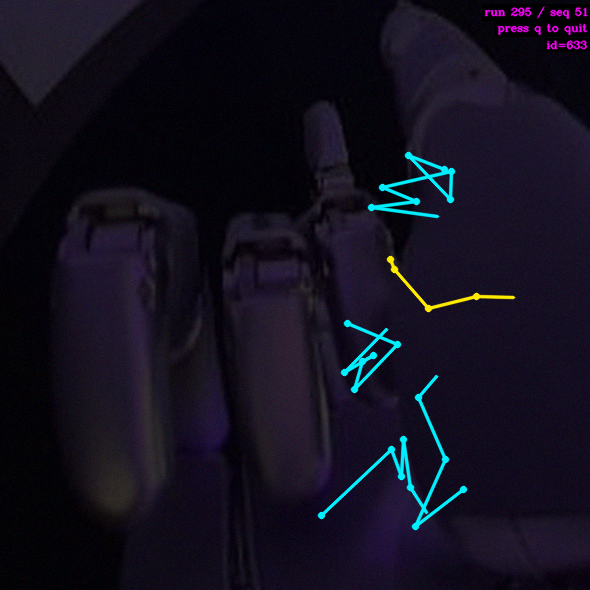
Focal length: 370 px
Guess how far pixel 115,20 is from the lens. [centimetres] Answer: About 17.8 cm.
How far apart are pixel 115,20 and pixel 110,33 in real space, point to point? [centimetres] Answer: About 1.0 cm.
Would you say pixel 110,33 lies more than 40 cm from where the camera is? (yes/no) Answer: No.
